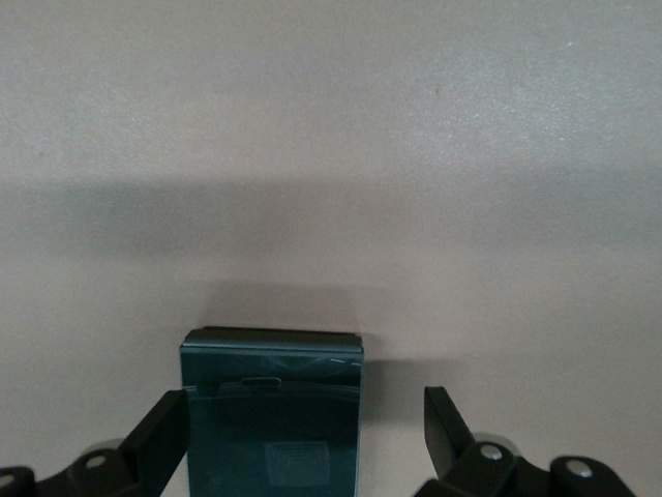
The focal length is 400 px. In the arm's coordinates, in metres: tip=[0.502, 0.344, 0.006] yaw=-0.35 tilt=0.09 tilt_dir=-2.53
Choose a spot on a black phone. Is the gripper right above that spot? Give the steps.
Black phone: pixel (274, 414)
Where the gripper would land: (307, 395)
Offset right in the picture ≈ -0.010 m
Offset up in the picture ≈ 0.004 m
Picture right, in the arm's axes = (cos(yaw), sin(yaw)) = (cos(-0.35), sin(-0.35)) = (0.939, -0.343)
Picture up, in the arm's axes = (-sin(yaw), cos(yaw)) = (0.343, 0.939)
Move = offset right × picture right + offset up × picture up = -0.010 × (0.939, -0.343) + 0.004 × (0.343, 0.939) = (-0.008, 0.007) m
Goal = tip + move = (0.502, 0.344) + (-0.008, 0.007) = (0.494, 0.351) m
Distance to move = √((-0.008)² + 0.007²) = 0.011 m
Lined up (within 0.02 m)? 0.011 < 0.02, so yes
